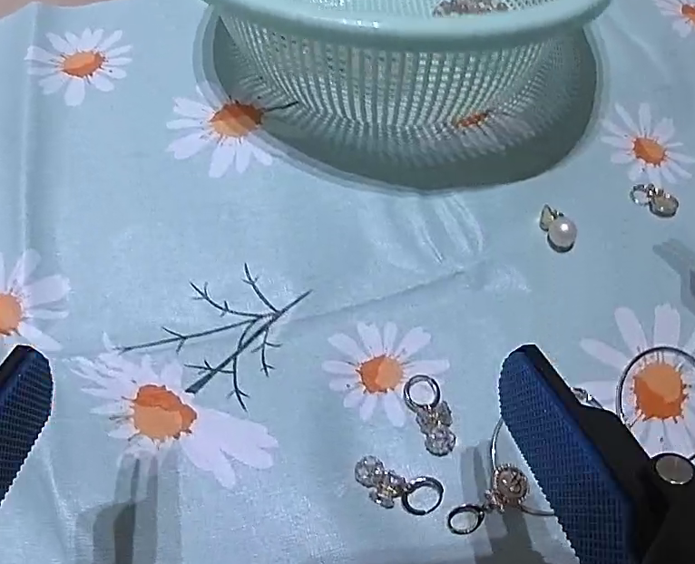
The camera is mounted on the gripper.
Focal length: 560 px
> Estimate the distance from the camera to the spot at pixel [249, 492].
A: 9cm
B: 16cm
B: 16cm
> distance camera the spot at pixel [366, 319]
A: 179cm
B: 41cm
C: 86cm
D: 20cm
D: 20cm
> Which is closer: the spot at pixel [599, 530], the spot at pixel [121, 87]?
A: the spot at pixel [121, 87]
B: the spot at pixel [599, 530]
B: the spot at pixel [599, 530]
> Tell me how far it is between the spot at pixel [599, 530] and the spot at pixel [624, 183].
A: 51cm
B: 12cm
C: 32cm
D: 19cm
D: 19cm
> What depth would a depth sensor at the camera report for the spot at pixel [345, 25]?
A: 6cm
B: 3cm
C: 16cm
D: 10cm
C: 16cm
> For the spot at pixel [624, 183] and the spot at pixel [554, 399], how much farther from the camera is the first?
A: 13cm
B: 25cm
A: 13cm
